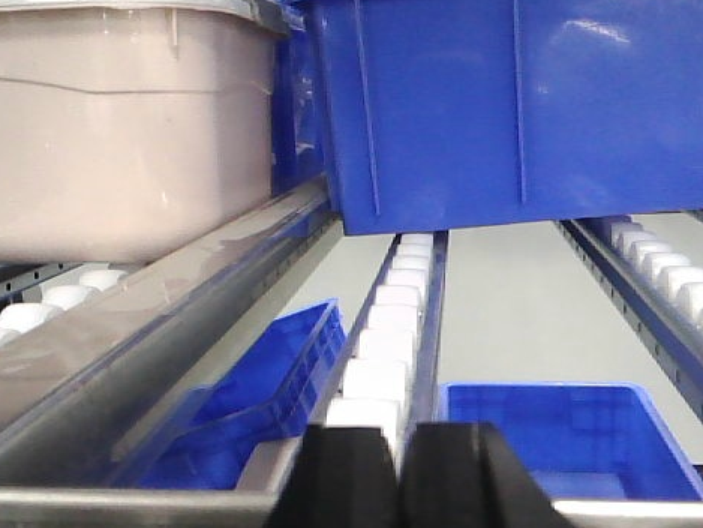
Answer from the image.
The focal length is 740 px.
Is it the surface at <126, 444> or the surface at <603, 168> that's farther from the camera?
The surface at <603, 168>
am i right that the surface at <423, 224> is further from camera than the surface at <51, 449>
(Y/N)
Y
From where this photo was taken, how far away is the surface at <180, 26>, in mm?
389 millimeters
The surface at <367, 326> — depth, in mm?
329 millimeters
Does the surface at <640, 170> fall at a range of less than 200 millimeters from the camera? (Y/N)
N
